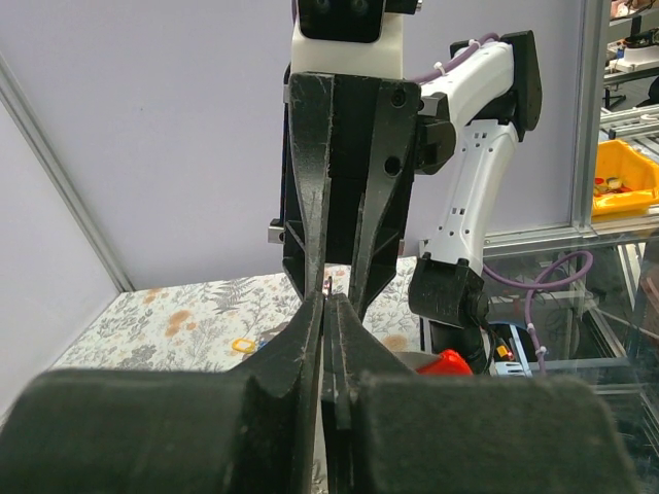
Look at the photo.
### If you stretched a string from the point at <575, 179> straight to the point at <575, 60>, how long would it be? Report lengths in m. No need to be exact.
About 0.20 m.

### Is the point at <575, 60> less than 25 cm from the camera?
No.

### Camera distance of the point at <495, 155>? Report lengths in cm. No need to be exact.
About 49 cm.

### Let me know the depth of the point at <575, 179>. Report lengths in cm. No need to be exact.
About 70 cm.

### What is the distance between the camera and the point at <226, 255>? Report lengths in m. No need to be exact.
About 0.92 m.

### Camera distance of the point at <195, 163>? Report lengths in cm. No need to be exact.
About 81 cm.

